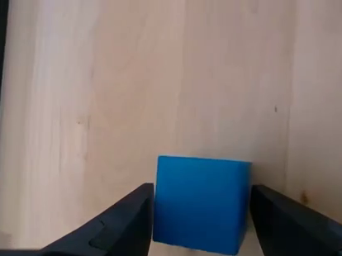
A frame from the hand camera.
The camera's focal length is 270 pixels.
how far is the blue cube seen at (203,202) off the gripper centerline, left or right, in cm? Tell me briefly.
0.3 cm to the left, approximately.
